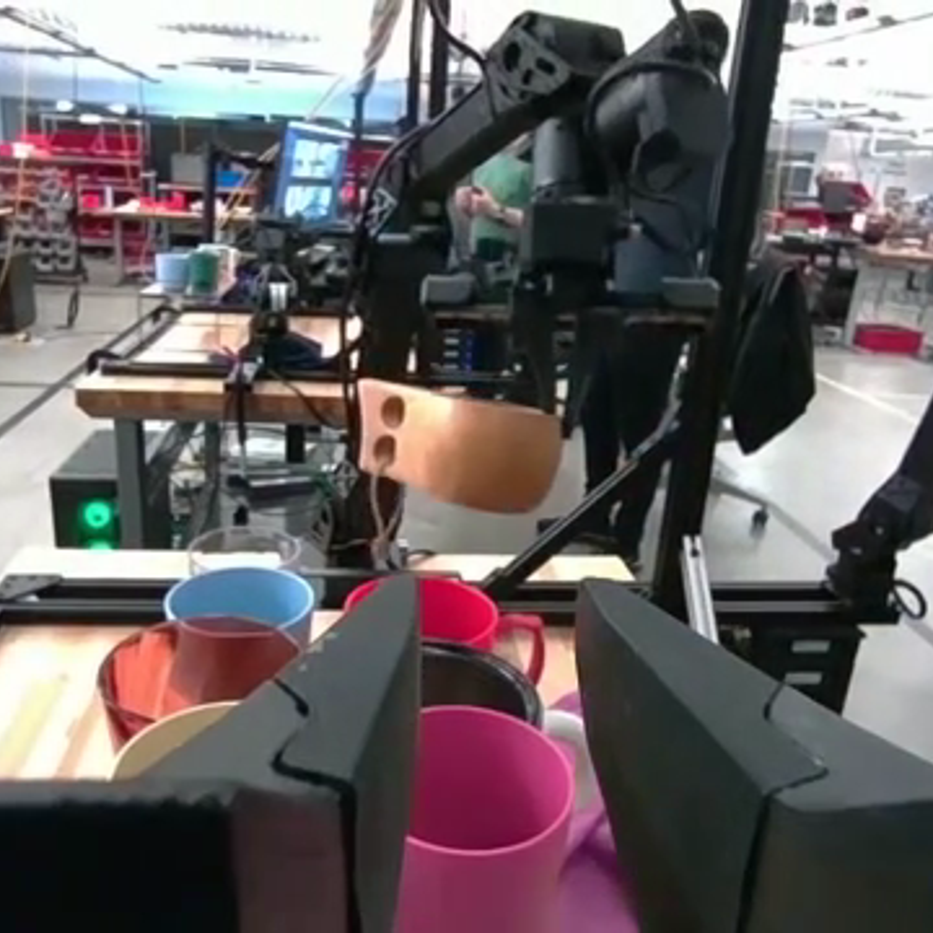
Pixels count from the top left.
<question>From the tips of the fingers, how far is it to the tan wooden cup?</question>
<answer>The tan wooden cup is 40.5 cm away.</answer>
